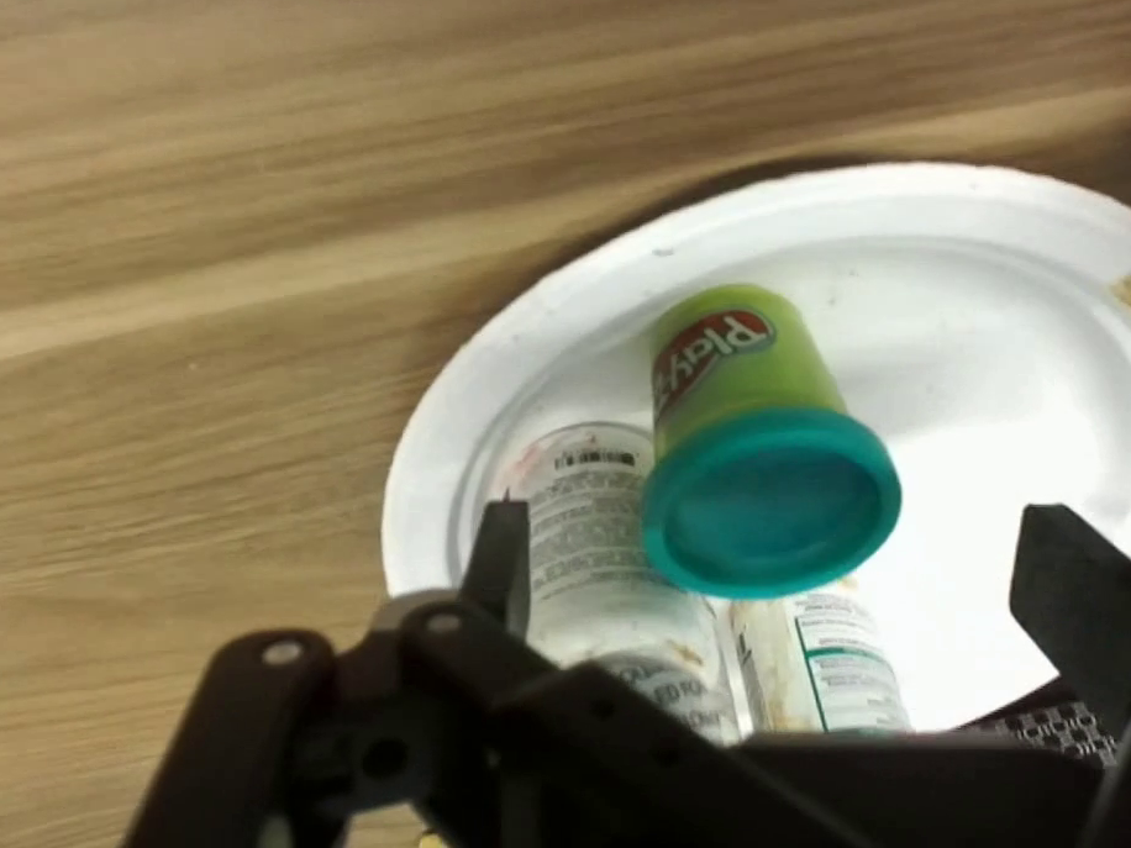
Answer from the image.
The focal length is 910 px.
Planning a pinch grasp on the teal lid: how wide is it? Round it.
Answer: about 0.05 m
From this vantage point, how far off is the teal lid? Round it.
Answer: about 0.18 m
